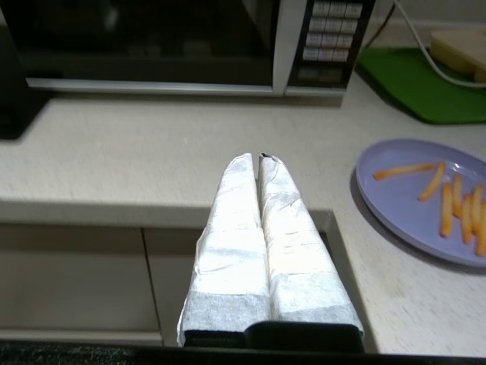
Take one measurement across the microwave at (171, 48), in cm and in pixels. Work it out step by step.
True span: about 47.5 cm
Edges: (16, 48), (359, 48)
Span in pixels = 359 - 16 = 343 px
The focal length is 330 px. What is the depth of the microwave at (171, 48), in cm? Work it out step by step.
Distance = focal length * true span / span in pixels = 330 * 47.5 / 343 = 45.7 cm
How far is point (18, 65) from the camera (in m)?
0.57
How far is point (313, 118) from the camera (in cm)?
50.1
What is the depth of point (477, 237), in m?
0.34
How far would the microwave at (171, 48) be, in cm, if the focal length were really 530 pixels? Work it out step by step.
Distance = focal length * true span / span in pixels = 530 * 47.5 / 343 = 73.4 cm
